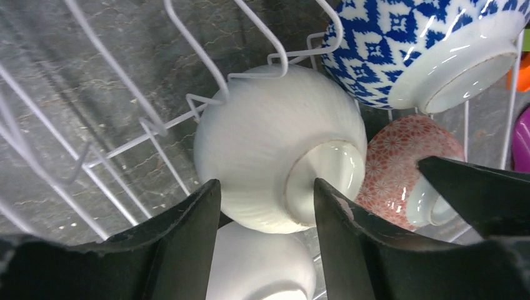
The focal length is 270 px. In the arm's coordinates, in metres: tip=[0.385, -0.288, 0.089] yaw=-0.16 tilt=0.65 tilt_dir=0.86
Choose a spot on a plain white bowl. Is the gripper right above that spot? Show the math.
Plain white bowl: pixel (279, 139)
Going straight down, the gripper lands at: (265, 184)
Offset right in the picture ~ 0.005 m
Offset up in the picture ~ 0.027 m
Picture right, in the arm's axes = (cos(yaw), sin(yaw)) = (cos(-0.16), sin(-0.16)) = (0.987, -0.159)
Picture up, in the arm's axes = (-sin(yaw), cos(yaw)) = (0.159, 0.987)
Move = offset right * picture right + offset up * picture up = 0.005 * (0.987, -0.159) + 0.027 * (0.159, 0.987) = (0.009, 0.026) m
Goal = tip + move = (0.385, -0.288) + (0.009, 0.026) = (0.394, -0.262) m
Distance to move = sqrt(0.009**2 + 0.026**2) = 0.028 m
Lined up (within 0.02 m)? 0.028 >= 0.02, so no
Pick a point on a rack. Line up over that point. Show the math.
Rack: pixel (155, 127)
Going straight down, the gripper lands at: (265, 184)
Offset right in the picture ~ -0.054 m
Offset up in the picture ~ 0.019 m
Picture right, in the arm's axes = (cos(yaw), sin(yaw)) = (cos(-0.16), sin(-0.16)) = (0.987, -0.159)
Picture up, in the arm's axes = (-sin(yaw), cos(yaw)) = (0.159, 0.987)
Move = offset right * picture right + offset up * picture up = -0.054 * (0.987, -0.159) + 0.019 * (0.159, 0.987) = (-0.050, 0.027) m
Goal = tip + move = (0.385, -0.288) + (-0.050, 0.027) = (0.335, -0.261) m
Distance to move = sqrt((-0.050)**2 + 0.027**2) = 0.057 m
Already lined up (within 0.02 m)? 0.057 >= 0.02, so no
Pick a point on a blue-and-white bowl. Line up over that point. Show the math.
Blue-and-white bowl: pixel (425, 51)
Going straight down, the gripper lands at: (265, 184)
Offset right in the picture ~ 0.067 m
Offset up in the picture ~ 0.069 m
Picture right, in the arm's axes = (cos(yaw), sin(yaw)) = (cos(-0.16), sin(-0.16)) = (0.987, -0.159)
Picture up, in the arm's axes = (-sin(yaw), cos(yaw)) = (0.159, 0.987)
Move = offset right * picture right + offset up * picture up = 0.067 * (0.987, -0.159) + 0.069 * (0.159, 0.987) = (0.077, 0.057) m
Goal = tip + move = (0.385, -0.288) + (0.077, 0.057) = (0.462, -0.231) m
Distance to move = sqrt(0.077**2 + 0.057**2) = 0.096 m
Already lined up (within 0.02 m)? 0.096 >= 0.02, so no
